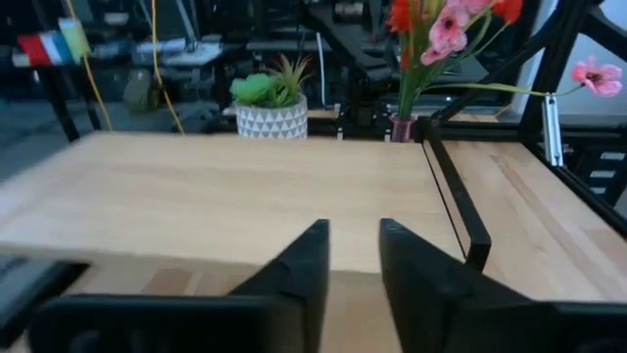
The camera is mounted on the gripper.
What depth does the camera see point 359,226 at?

0.237 metres

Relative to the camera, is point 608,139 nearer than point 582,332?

nope

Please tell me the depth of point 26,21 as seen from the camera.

2.950 metres

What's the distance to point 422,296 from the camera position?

0.070 metres

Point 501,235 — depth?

0.447 metres

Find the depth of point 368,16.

0.527 metres

